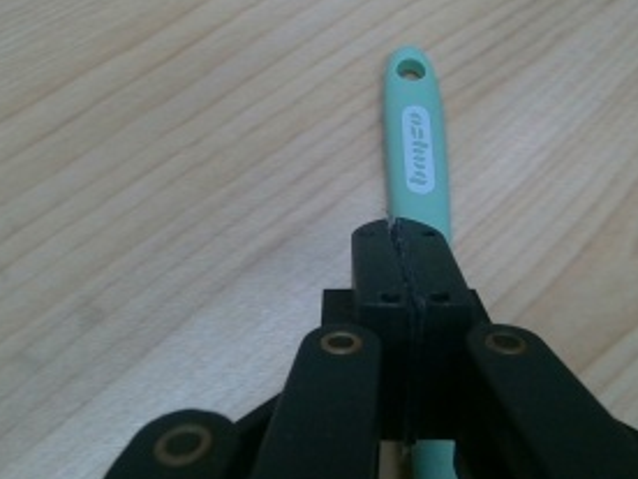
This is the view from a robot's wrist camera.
farther object (the surface at 125,332 | the surface at 449,366):
The surface at 125,332
farther object (the surface at 160,202 | the surface at 426,406):
The surface at 160,202
farther object (the surface at 562,75 | the surface at 123,417):
The surface at 562,75
the teal utensil handle seen at 419,146 camera distance:
11.4 cm
measured depth of the surface at 109,357:
11.3 cm
3D distance between the surface at 449,366 and the teal utensil handle seen at 419,146:
5.5 cm
Euclidean distance the surface at 426,406 to the surface at 109,357:
7.2 cm
